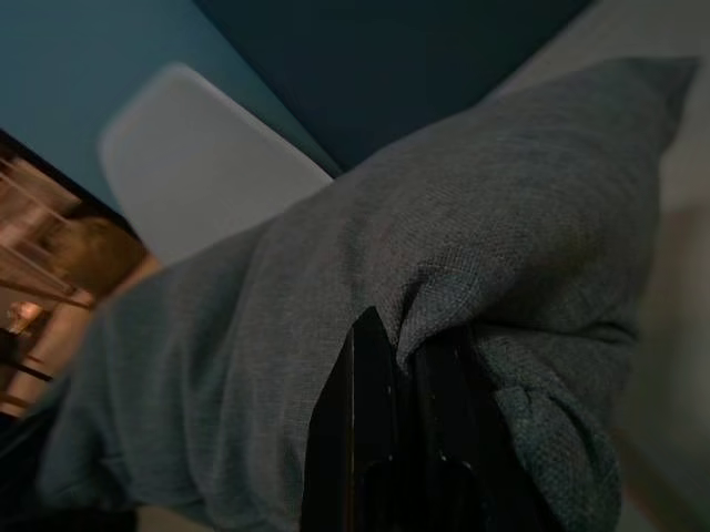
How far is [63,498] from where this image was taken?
191 mm

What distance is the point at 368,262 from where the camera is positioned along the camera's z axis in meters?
0.120

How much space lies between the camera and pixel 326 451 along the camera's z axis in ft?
0.226

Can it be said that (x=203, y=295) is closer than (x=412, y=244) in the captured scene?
No

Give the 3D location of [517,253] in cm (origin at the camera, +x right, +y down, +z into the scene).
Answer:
(3.3, -0.2, 9.2)

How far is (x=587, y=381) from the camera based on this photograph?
10.1 centimetres

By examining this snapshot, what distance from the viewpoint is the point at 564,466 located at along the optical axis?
71 millimetres

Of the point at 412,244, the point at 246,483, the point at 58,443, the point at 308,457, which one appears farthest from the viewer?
the point at 58,443

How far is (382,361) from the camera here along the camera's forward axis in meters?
0.082

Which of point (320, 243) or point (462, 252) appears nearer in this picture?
point (462, 252)

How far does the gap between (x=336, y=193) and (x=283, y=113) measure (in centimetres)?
65.7

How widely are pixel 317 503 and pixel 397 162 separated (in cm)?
13.3

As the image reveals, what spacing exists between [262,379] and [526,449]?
8.2 cm

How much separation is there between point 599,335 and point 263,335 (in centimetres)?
9.5

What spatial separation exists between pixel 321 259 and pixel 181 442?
0.313ft

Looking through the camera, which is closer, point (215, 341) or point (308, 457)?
point (308, 457)

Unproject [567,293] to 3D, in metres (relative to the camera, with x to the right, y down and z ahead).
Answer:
(0.049, 0.008, 0.105)

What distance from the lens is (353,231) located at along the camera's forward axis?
14.2cm

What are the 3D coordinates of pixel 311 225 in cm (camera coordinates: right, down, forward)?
(-1.7, -1.3, 17.1)

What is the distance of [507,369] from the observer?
84 mm

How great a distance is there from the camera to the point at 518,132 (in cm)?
14.8

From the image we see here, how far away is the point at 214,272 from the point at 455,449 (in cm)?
13.6

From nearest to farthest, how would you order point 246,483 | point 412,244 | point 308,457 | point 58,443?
point 308,457 < point 412,244 < point 246,483 < point 58,443
